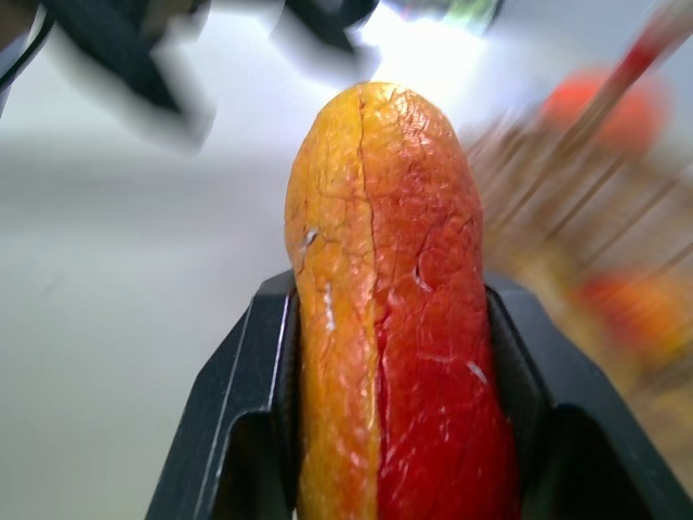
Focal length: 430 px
**Question:** Next: pixel [350, 453] or pixel [310, 150], which is closer to the camera? Return JSON.
**Answer:** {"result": "pixel [350, 453]"}

**Question:** Depth to pixel [457, 167], please. (in inches) Round it. Return JSON.
**Answer:** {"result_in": 3}

**Question:** How far is pixel [350, 453] located from pixel [322, 258], in inches? Round it. Return JSON.
**Answer:** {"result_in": 1}

